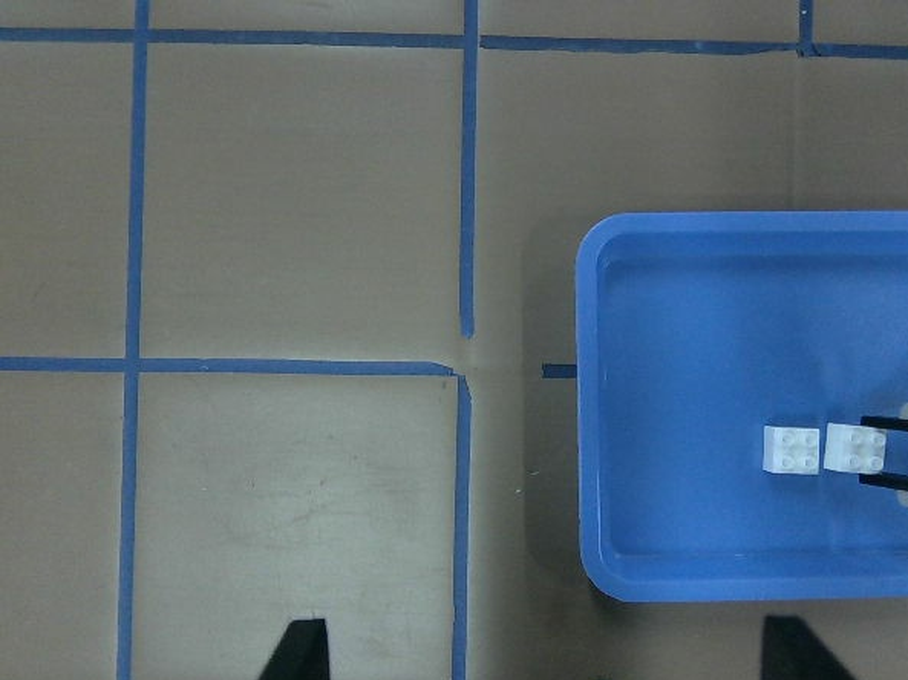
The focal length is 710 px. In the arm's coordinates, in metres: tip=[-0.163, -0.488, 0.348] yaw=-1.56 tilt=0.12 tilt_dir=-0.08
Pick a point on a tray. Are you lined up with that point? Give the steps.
Tray: pixel (689, 507)
Going straight down, the gripper lands at: (506, 456)
Gap right in the picture: about 0.133 m
Gap up in the picture: about -0.038 m
Picture right, in the arm's axes = (cos(yaw), sin(yaw)) = (cos(-1.56), sin(-1.56)) = (0.011, -1.000)
Picture up, in the arm's axes = (-sin(yaw), cos(yaw)) = (1.000, 0.011)
Move = gap right * picture right + gap up * picture up = 0.133 * (0.011, -1.000) + (-0.038) * (1.000, 0.011) = (-0.037, -0.133) m
Target = tip + move = (-0.163, -0.488) + (-0.037, -0.133) = (-0.200, -0.621) m
Distance to move = sqrt((-0.037)^2 + (-0.133)^2) = 0.138 m
Lined up (within 0.02 m)? 0.138 >= 0.02, so no
